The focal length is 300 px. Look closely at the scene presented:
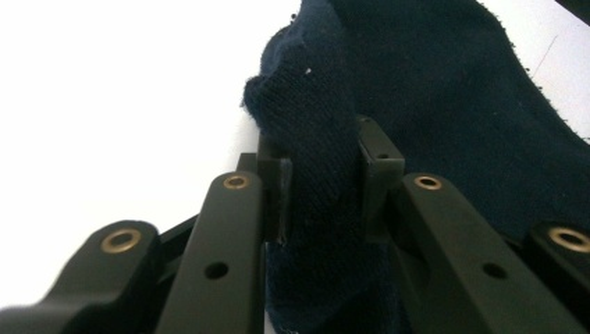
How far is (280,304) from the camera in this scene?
0.101 m

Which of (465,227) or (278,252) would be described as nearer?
(465,227)

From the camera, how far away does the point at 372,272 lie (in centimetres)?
10.1

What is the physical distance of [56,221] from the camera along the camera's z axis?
0.394ft

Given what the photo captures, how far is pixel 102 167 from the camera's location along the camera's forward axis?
0.436ft

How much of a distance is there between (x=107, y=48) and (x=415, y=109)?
0.562ft

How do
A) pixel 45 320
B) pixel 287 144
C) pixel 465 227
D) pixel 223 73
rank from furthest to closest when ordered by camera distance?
pixel 223 73, pixel 287 144, pixel 465 227, pixel 45 320

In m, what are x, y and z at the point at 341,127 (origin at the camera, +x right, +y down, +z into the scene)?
(0.015, -0.013, 0.097)

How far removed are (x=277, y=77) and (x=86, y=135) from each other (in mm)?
99

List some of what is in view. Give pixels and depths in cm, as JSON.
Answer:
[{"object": "garment", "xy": [432, 105], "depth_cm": 17.8}]

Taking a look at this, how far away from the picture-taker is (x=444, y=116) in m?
0.182

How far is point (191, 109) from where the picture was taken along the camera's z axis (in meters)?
0.156

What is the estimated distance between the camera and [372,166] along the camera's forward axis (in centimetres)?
8.7

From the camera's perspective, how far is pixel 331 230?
0.096 metres

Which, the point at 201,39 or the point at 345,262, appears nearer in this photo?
the point at 345,262

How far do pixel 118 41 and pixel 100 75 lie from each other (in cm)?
2.5

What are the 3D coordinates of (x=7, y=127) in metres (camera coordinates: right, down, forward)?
(-0.123, -0.017, 0.129)

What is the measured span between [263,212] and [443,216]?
42 mm
